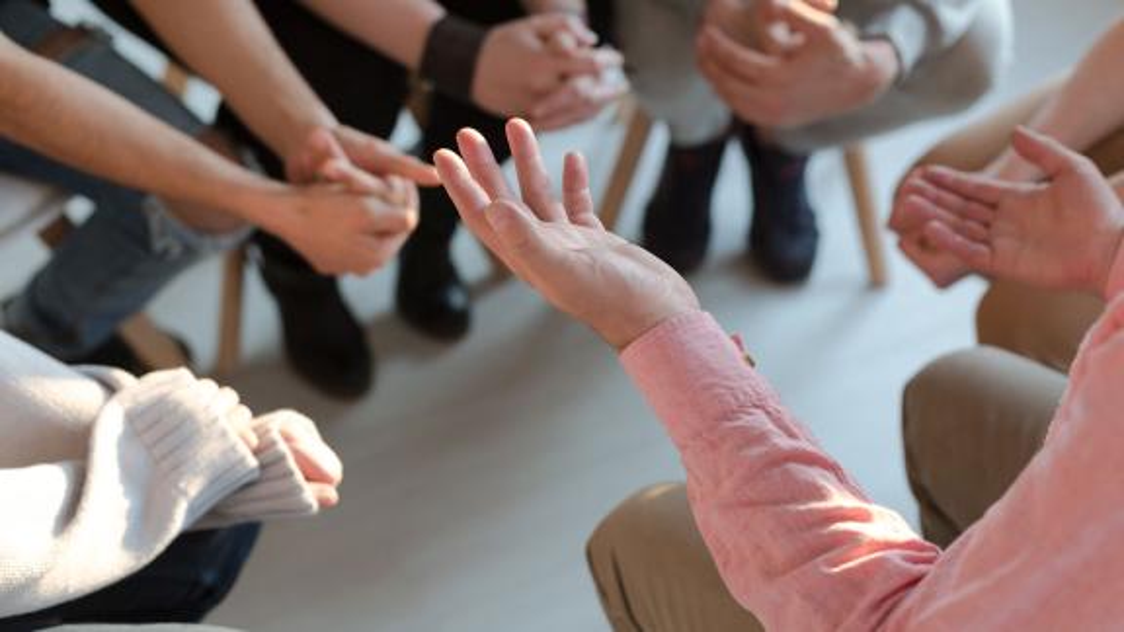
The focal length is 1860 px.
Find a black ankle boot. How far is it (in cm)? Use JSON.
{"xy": [779, 211], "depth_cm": 244.1}
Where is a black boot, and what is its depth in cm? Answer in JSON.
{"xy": [319, 326], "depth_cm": 228.0}
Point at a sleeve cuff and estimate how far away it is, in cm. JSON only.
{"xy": [693, 375], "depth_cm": 147.2}
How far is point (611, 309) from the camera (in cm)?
150.6
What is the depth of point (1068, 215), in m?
1.696
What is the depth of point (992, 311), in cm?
183.0
